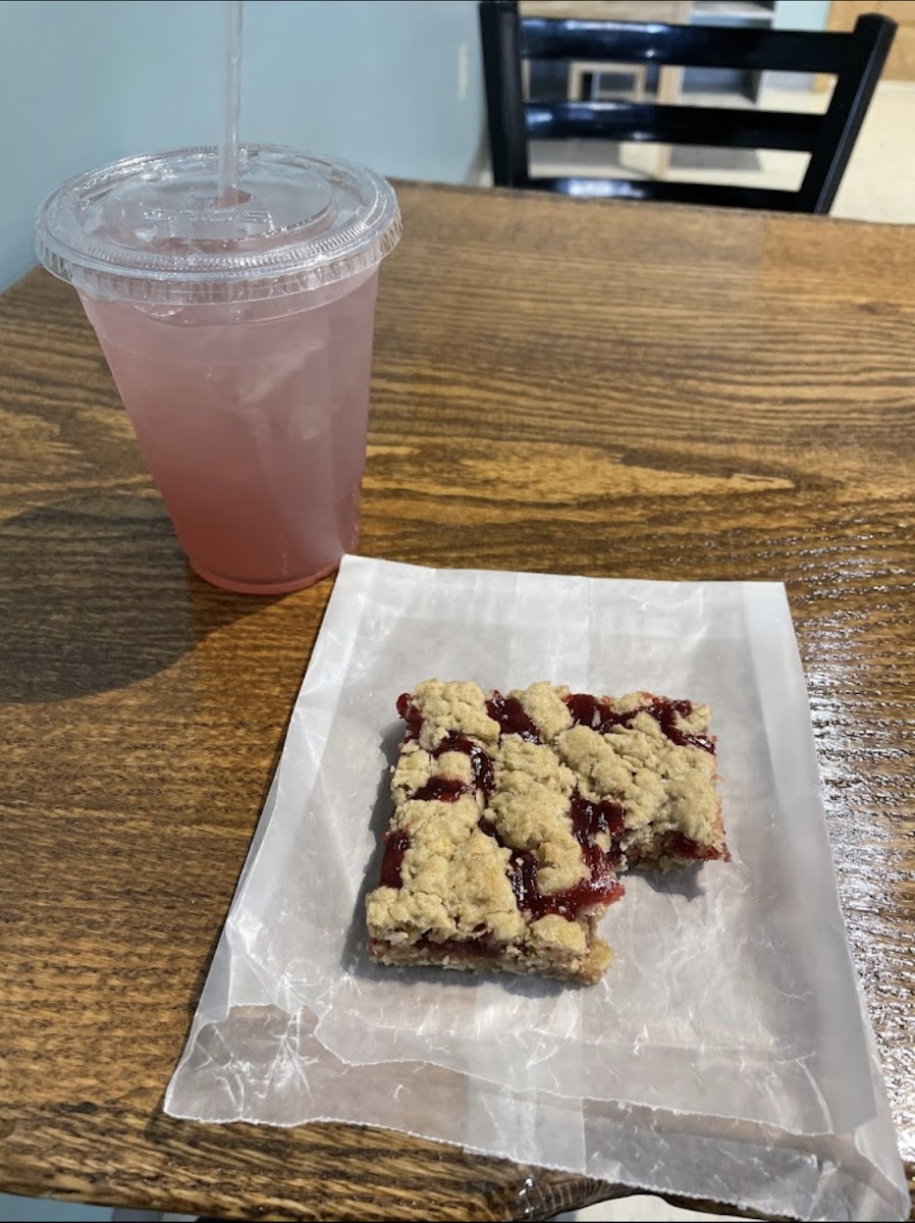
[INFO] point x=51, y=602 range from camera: 39.4 centimetres
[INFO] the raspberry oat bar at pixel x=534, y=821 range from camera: 32.3 centimetres
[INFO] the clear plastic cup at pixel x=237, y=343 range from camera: 34.1 centimetres
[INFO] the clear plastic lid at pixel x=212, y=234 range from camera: 34.1 centimetres
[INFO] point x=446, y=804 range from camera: 33.0 centimetres
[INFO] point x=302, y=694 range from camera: 36.7 centimetres
